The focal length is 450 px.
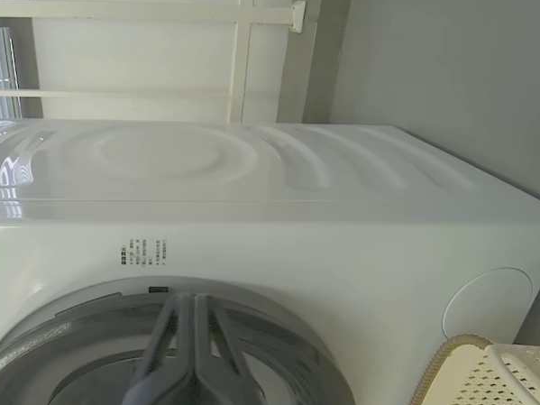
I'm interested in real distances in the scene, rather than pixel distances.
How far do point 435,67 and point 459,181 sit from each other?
28.8cm

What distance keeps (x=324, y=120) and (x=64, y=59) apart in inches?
26.73

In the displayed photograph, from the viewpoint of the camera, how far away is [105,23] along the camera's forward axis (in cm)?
105.7

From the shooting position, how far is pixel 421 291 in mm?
505

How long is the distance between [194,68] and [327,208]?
0.810 metres

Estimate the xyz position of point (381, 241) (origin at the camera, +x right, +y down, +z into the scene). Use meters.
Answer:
(0.109, 0.040, 0.468)

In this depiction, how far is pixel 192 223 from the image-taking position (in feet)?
1.377

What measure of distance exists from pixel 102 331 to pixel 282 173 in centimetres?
28.5

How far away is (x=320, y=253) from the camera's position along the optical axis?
46.1 centimetres

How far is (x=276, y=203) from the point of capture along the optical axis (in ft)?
1.552

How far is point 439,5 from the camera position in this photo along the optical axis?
2.587 feet

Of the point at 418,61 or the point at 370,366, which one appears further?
the point at 418,61

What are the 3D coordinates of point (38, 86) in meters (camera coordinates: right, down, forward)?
(-0.598, -0.308, 1.070)

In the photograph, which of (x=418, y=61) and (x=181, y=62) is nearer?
(x=418, y=61)

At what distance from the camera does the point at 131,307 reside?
0.397 m

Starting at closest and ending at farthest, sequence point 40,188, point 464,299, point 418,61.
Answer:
point 40,188 → point 464,299 → point 418,61

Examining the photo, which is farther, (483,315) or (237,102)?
(237,102)

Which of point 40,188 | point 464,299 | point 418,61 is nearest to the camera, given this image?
point 40,188

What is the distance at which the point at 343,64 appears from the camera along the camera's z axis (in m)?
1.131

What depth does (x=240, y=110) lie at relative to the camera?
1.169 m

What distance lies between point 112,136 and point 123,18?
54.4 centimetres

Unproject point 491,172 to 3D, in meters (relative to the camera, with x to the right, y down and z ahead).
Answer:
(0.290, -0.038, 0.653)

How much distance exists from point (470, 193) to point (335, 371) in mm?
255
